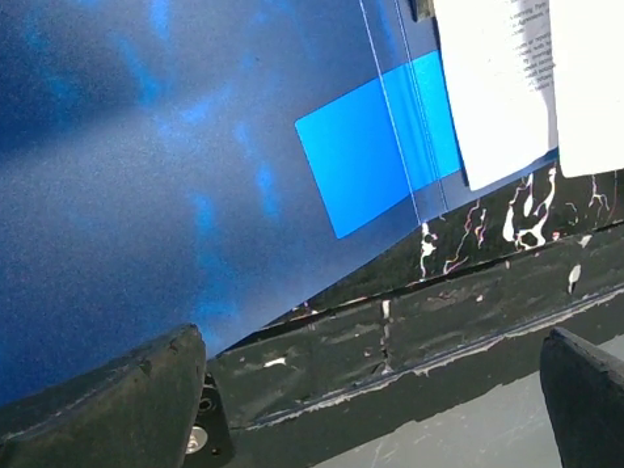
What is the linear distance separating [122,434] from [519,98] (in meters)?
0.29

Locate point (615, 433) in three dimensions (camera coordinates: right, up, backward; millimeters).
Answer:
(55, -36, -94)

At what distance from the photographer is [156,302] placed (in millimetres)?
296

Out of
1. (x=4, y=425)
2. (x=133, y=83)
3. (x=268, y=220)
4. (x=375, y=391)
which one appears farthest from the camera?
(x=375, y=391)

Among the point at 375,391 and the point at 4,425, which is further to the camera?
the point at 375,391

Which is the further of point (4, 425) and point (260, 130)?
point (260, 130)

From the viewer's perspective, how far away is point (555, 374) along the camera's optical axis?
12.9 centimetres

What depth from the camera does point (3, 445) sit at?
0.07 meters

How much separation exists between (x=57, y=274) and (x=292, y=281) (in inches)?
4.55

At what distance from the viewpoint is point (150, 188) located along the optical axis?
271mm

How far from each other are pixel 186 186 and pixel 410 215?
0.13m

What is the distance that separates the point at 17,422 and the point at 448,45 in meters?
0.26

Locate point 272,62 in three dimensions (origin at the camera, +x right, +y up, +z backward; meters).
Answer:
(-0.017, 0.078, -0.267)

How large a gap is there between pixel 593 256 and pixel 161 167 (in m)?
0.33

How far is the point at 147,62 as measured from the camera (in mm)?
249

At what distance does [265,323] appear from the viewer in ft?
1.06

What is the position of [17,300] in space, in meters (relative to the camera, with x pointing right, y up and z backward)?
(-0.132, -0.031, -0.270)

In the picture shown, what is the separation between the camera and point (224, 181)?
283 mm

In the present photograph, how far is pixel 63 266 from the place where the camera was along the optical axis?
27.2cm

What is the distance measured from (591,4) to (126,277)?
269 millimetres

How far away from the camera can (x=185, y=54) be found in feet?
0.83

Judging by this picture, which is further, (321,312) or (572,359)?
(321,312)

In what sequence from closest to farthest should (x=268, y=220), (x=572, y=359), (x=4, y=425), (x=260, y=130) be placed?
(x=4, y=425) → (x=572, y=359) → (x=260, y=130) → (x=268, y=220)
